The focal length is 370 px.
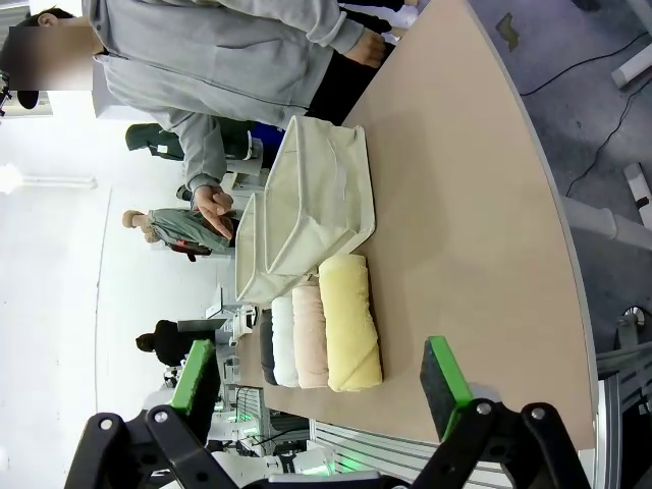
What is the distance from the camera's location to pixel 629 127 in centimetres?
81.3

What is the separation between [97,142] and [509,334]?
5231 mm

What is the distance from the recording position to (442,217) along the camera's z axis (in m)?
0.443

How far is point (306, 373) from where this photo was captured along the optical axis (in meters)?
0.674

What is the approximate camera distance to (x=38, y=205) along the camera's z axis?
4364mm

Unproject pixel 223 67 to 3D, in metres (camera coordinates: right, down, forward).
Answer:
(-0.208, -0.371, 0.660)

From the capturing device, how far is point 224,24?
59.1 centimetres

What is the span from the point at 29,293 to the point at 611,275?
5848 mm

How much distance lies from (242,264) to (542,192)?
35.39 inches

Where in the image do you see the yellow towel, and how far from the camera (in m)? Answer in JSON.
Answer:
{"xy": [351, 321], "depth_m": 0.545}

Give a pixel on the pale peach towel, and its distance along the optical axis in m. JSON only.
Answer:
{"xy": [308, 337], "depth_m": 0.697}

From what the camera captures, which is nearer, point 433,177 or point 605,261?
point 433,177

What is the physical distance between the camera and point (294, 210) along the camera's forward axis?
33.04 inches

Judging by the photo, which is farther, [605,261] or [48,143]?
[48,143]

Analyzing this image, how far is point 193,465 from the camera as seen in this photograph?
7.2cm

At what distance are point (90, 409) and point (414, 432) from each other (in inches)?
189.81

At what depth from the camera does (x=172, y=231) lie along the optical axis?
2783 mm

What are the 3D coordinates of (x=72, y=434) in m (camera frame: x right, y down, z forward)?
(-3.220, 2.318, 3.454)

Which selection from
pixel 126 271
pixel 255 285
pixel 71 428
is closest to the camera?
pixel 255 285
